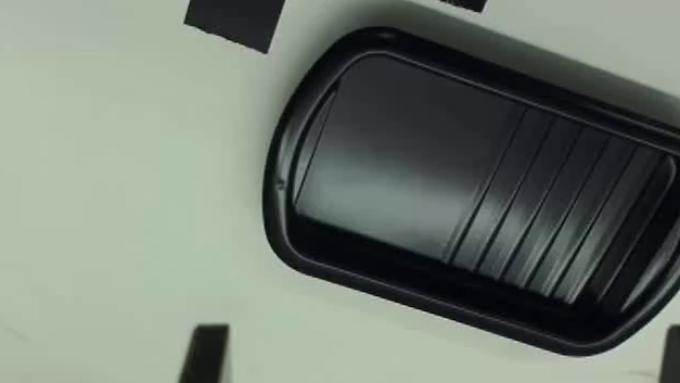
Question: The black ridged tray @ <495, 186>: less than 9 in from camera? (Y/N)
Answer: N

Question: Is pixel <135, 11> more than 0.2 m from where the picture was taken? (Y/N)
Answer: Y

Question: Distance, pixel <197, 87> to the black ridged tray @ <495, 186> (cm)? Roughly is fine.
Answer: It comes to 19 cm.

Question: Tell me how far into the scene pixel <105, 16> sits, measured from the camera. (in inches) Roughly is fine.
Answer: Around 18 in.

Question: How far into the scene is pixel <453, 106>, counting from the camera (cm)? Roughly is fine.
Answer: Maybe 47 cm.

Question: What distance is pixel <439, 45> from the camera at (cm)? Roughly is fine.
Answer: That's 45 cm.

